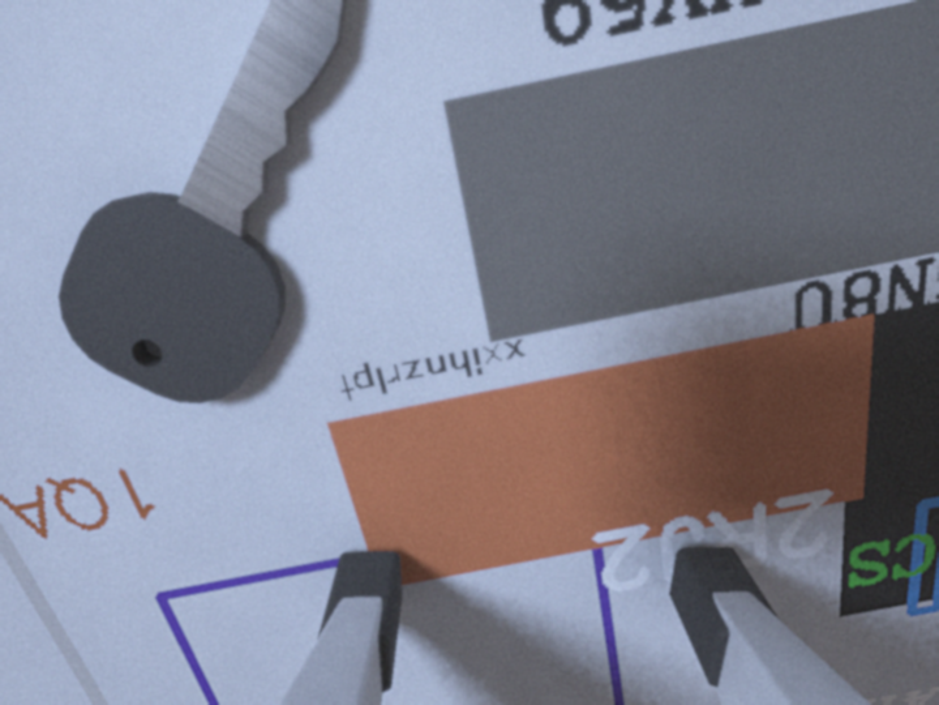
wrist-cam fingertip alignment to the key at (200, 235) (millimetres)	left by 45; up by 57
